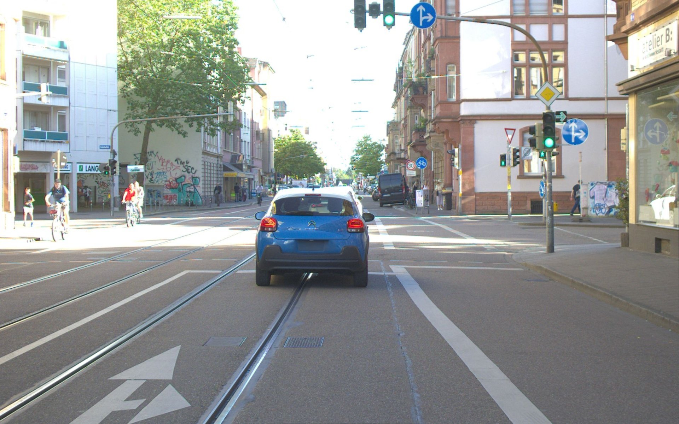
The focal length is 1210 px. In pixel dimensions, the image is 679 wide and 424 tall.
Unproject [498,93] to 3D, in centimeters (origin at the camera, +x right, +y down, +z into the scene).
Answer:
(790, -558, 5958)

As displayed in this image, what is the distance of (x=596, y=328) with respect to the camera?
43.2 ft

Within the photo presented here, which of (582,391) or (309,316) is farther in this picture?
(309,316)

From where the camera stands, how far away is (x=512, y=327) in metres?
13.1

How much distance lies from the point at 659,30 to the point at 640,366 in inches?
579

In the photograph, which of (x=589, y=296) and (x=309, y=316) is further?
(x=589, y=296)

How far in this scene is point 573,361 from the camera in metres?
10.6

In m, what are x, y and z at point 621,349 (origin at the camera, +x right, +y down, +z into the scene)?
(2.67, 1.32, 11.36)

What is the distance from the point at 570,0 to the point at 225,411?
58022 millimetres

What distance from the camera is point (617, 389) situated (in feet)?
29.9

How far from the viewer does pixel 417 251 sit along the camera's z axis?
27.3 metres

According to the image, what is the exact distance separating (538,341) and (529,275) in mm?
9389

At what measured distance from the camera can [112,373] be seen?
9.83 m

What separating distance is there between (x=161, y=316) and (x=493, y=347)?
4527 mm

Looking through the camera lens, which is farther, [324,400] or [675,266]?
[675,266]

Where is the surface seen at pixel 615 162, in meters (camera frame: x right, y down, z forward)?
(13.68, -2.20, 59.47)

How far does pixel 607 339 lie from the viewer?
485 inches

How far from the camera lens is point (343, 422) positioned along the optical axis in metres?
7.78

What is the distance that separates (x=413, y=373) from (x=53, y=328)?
15.4 ft

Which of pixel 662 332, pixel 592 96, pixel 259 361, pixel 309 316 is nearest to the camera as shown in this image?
pixel 259 361

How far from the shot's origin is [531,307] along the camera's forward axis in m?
15.4

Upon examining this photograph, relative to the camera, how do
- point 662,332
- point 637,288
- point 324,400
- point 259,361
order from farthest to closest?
point 637,288, point 662,332, point 259,361, point 324,400

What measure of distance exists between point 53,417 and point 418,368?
324cm
